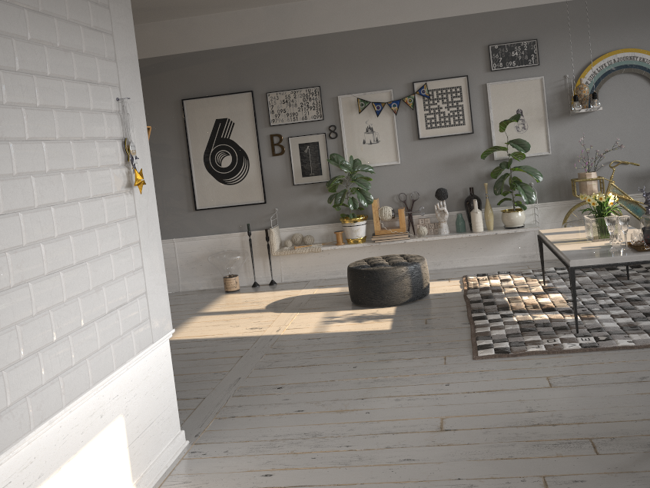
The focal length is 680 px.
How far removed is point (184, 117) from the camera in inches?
293

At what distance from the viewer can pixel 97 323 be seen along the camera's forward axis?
9.15ft

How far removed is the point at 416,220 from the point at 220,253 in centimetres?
211

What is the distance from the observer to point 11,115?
91.0 inches

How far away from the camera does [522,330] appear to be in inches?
184

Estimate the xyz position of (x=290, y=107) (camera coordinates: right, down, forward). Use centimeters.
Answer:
(-37, -146, 724)

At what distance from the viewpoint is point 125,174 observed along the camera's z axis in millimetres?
3098

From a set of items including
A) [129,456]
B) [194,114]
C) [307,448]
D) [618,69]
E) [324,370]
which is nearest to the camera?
[129,456]

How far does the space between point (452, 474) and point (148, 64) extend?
595 cm

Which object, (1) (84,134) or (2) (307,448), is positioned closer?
(1) (84,134)

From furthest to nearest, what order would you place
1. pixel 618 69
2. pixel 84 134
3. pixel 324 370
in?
pixel 618 69, pixel 324 370, pixel 84 134

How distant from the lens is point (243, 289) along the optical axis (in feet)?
24.5

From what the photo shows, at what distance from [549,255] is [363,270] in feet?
7.60

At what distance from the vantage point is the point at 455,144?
7.04 meters

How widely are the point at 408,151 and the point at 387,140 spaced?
25 cm

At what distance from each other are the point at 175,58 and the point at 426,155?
294 cm

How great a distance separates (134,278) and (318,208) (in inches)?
172

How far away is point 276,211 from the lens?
7.47 meters

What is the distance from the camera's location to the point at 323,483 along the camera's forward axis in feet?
9.83

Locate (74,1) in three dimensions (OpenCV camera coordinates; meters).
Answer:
(-1.03, -0.99, 2.75)

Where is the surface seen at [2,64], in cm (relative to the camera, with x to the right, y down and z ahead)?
(-108, -60, 228)

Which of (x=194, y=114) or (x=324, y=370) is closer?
(x=324, y=370)
